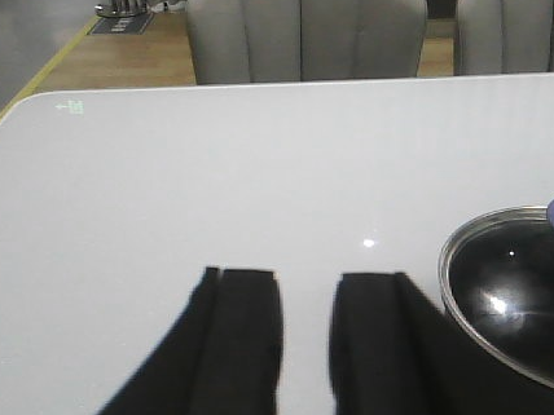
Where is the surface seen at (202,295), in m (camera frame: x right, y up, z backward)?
(-0.012, -0.015, -0.108)

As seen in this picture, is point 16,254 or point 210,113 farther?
point 210,113

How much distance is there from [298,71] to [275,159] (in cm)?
72.0

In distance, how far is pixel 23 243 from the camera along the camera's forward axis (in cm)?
59.8

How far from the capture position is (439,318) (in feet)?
0.34

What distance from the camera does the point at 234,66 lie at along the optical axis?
131.5 centimetres

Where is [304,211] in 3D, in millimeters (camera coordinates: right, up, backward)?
(27, -4, -621)

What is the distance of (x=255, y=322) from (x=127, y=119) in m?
0.75

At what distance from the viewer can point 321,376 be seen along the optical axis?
1.455ft

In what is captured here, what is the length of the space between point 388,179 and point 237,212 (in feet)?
0.54

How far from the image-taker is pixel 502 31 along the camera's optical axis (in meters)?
1.29

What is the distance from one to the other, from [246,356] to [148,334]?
414 millimetres

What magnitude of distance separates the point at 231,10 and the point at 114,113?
53.8 centimetres

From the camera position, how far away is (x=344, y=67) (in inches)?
53.48

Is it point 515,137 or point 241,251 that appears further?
point 515,137

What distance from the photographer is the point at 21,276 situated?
55.8 centimetres

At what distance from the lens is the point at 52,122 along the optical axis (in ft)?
2.67

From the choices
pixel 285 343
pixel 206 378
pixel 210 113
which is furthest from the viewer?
pixel 210 113

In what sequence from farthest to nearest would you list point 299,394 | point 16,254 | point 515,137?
1. point 515,137
2. point 16,254
3. point 299,394

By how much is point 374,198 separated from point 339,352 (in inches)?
21.32

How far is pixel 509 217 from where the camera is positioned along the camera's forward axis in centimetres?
43.9

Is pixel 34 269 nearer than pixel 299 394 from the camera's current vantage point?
No

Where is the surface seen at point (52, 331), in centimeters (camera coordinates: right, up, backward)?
(-16.8, -9.2, -49.9)
